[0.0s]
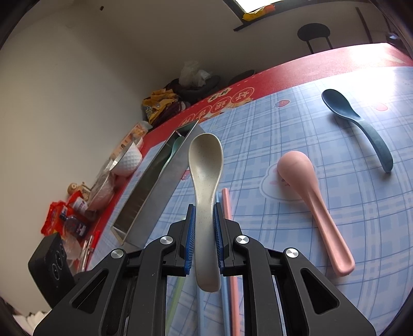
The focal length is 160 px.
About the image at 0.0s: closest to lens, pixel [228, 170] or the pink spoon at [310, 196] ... the pink spoon at [310, 196]
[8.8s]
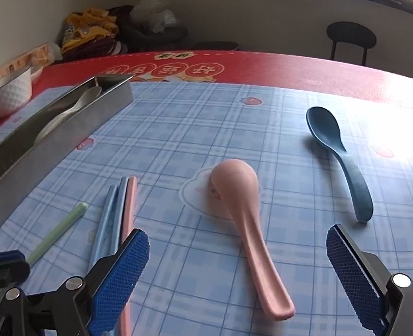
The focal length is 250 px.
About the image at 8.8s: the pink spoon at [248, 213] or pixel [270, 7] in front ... the pink spoon at [248, 213]
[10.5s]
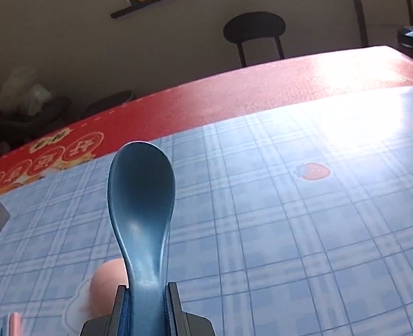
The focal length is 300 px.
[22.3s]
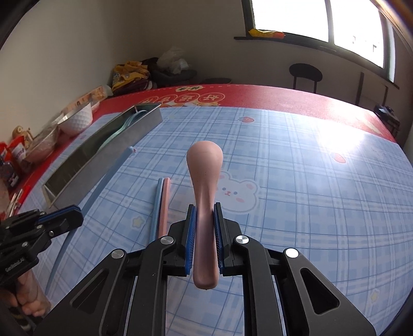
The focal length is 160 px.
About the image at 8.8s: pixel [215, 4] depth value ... 1.042 metres
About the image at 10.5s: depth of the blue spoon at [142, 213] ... 0.139 metres
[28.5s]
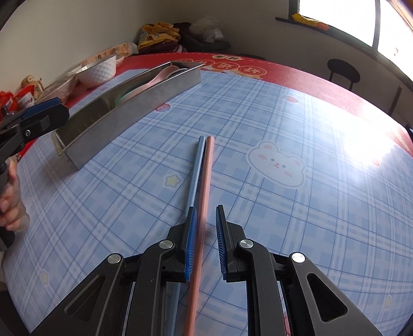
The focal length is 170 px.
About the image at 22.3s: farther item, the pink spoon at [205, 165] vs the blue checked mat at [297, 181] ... the blue checked mat
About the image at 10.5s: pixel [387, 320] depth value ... 0.119 metres
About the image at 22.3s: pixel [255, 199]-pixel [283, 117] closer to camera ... pixel [255, 199]
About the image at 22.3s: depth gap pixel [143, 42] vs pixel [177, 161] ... 0.736 metres
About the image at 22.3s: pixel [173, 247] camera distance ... 0.076 metres
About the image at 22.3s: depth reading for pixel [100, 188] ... 0.137 metres
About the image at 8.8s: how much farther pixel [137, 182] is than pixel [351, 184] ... 0.048 metres
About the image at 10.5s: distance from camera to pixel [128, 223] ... 0.133 metres
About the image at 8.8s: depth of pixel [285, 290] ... 0.124 metres
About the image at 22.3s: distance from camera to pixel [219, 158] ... 0.146 metres
